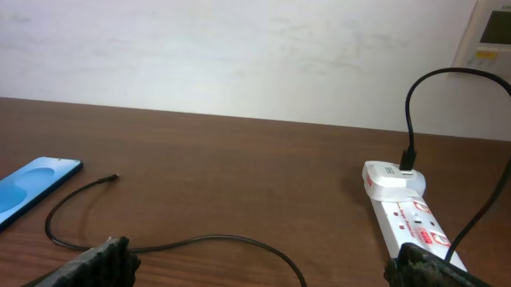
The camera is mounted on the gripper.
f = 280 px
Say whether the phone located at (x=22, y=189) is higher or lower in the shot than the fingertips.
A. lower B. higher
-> B. higher
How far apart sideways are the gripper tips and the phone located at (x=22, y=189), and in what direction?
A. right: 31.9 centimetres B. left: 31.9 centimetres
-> B. left: 31.9 centimetres
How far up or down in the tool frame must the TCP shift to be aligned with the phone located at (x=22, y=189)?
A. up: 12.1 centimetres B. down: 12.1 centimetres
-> B. down: 12.1 centimetres
